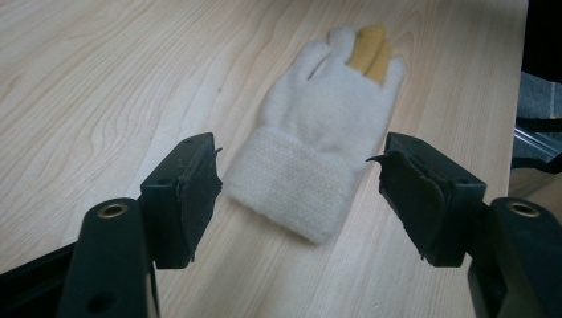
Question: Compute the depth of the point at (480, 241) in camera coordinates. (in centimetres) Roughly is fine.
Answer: about 7 centimetres

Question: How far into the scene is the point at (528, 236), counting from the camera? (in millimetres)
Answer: about 60 millimetres

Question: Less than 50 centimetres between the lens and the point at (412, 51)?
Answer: yes

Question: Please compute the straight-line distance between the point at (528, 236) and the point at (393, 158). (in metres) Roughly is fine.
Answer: about 0.04 metres

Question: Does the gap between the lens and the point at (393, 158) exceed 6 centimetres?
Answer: yes

